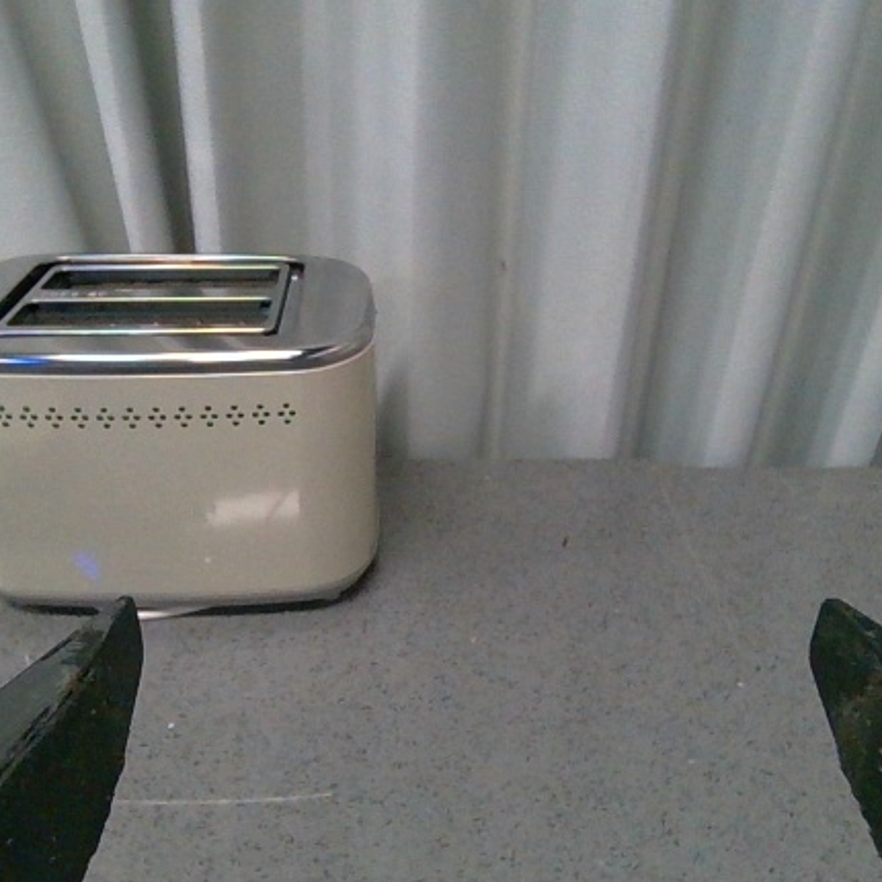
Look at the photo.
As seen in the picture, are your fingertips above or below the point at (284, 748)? above
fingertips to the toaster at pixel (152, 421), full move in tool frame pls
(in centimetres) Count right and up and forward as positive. [-13.4, -13.6, 29.6]
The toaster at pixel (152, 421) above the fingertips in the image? yes
